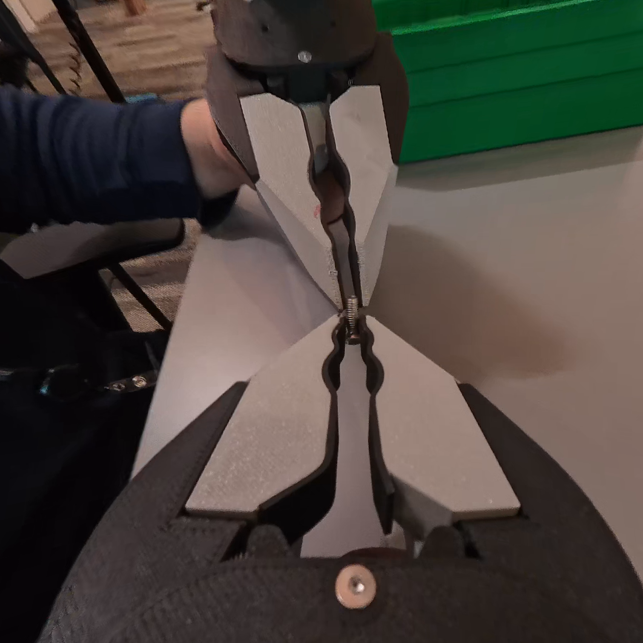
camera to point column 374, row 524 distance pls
It's 0.157 m away.
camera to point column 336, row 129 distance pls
It's 0.160 m away.
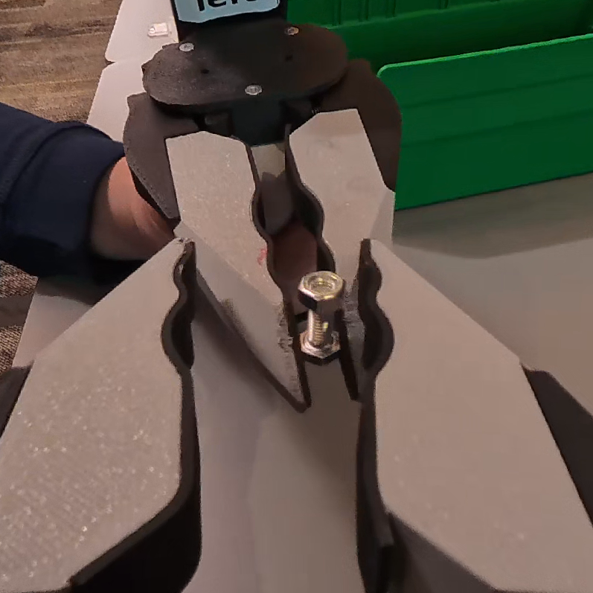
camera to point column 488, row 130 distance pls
It's 0.359 m away.
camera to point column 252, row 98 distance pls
It's 0.203 m away.
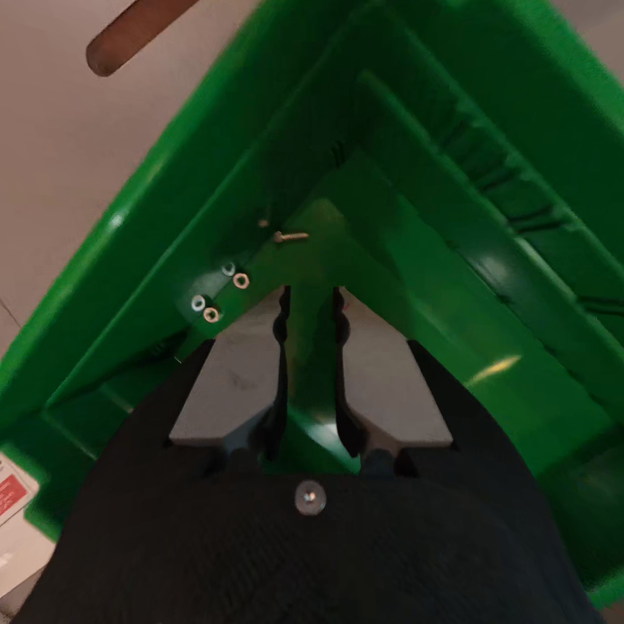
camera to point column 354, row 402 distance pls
It's 0.072 m away.
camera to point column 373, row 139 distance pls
It's 0.136 m away.
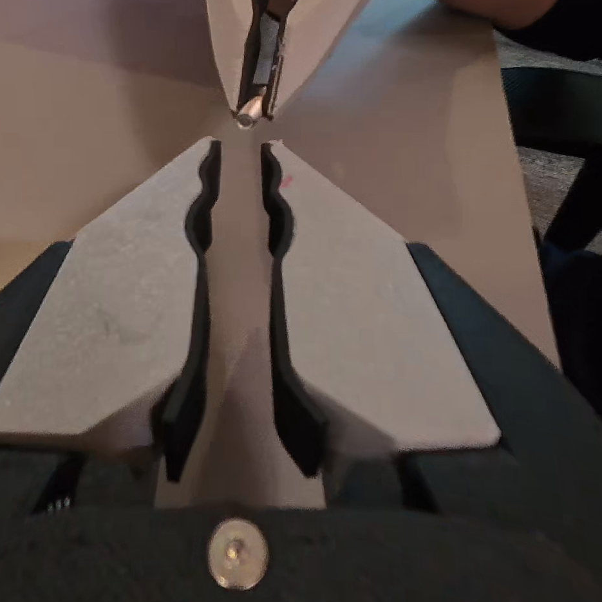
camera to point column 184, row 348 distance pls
It's 0.076 m away.
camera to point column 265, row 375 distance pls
It's 0.195 m away.
